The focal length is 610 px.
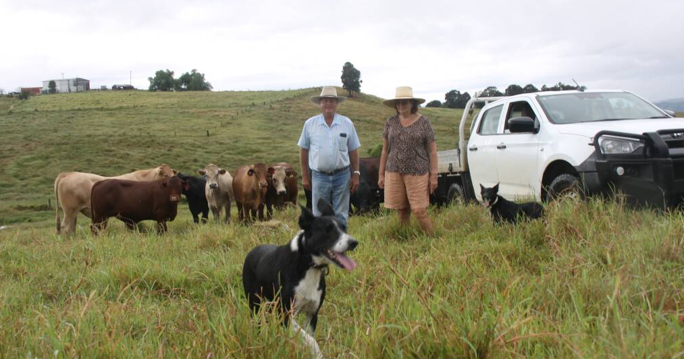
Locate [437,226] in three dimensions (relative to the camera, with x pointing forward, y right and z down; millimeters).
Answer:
(7220, 1130, 556)

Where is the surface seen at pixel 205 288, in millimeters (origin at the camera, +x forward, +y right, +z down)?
(5291, -1180, 944)

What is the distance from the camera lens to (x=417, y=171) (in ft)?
21.9

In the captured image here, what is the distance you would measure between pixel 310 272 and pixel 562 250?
243cm

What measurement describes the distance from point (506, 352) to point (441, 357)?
29 centimetres

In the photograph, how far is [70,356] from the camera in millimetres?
2711

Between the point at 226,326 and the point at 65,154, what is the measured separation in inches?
1289

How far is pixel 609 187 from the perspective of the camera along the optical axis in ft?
20.7

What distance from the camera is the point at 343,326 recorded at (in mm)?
3968

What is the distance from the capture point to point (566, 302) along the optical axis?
3735 mm

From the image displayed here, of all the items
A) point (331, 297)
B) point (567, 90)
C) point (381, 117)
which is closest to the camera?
point (331, 297)

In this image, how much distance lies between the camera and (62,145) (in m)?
34.7

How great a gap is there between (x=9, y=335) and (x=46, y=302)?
1.92m

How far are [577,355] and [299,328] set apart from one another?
1.26 metres

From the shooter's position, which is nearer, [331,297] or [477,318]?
[477,318]

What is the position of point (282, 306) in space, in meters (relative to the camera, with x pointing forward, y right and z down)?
(3.54, -0.34, 0.74)

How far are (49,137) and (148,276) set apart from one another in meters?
35.8

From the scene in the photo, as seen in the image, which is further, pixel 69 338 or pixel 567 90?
pixel 567 90

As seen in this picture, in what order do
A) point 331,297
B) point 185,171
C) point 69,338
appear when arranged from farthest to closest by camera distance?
point 185,171 → point 331,297 → point 69,338

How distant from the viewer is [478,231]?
6.57 meters

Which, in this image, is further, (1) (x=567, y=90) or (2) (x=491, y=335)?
(1) (x=567, y=90)

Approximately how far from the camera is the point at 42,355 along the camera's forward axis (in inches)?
116

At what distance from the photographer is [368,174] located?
533 inches
